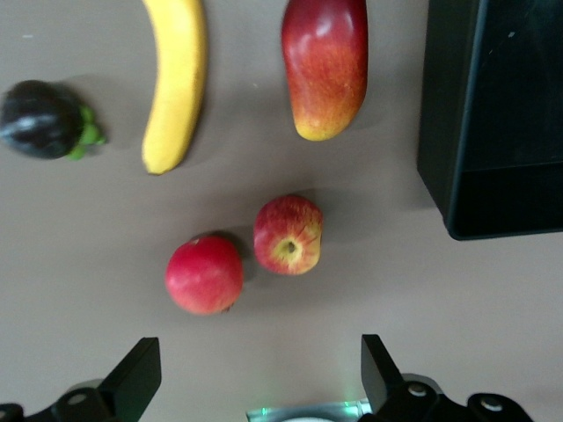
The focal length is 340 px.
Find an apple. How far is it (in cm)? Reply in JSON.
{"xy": [288, 234], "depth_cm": 29.8}
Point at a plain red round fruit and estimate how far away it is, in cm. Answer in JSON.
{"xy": [204, 275], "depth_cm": 32.4}
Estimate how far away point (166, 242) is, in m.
0.377
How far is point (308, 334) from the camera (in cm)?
44.9
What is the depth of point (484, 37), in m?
0.274
